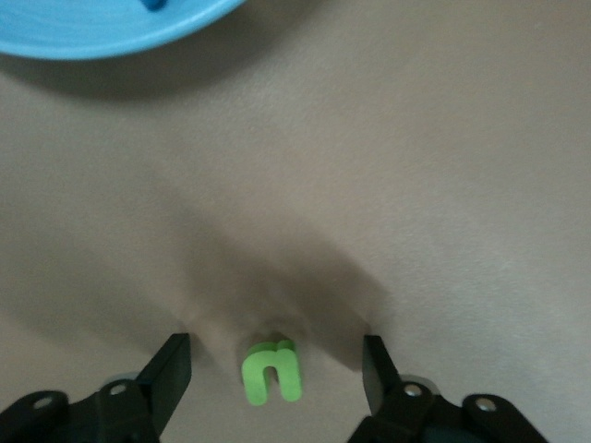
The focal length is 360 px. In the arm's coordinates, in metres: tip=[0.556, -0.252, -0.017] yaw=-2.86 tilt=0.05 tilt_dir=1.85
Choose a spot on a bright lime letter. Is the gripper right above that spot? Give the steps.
Bright lime letter: pixel (288, 371)
Spot straight below the gripper: (275, 360)
Gap right in the picture ≈ 0.006 m
Gap up in the picture ≈ 0.006 m, ignoring height (the point only appears below the landing spot because of the viewpoint)
Picture right, in the arm's axes = (cos(yaw), sin(yaw)) = (cos(-2.86), sin(-2.86)) = (-0.961, -0.278)
Picture up, in the arm's axes = (-sin(yaw), cos(yaw)) = (0.278, -0.961)
Move = gap right * picture right + gap up * picture up = 0.006 * (-0.961, -0.278) + 0.006 * (0.278, -0.961) = (-0.004, -0.007) m
New position = tip + move = (0.556, -0.252) + (-0.004, -0.007) = (0.552, -0.259) m
Distance to move = sqrt((-0.004)^2 + (-0.007)^2) = 0.008 m
Lined up (within 0.02 m)? 0.008 < 0.02, so yes
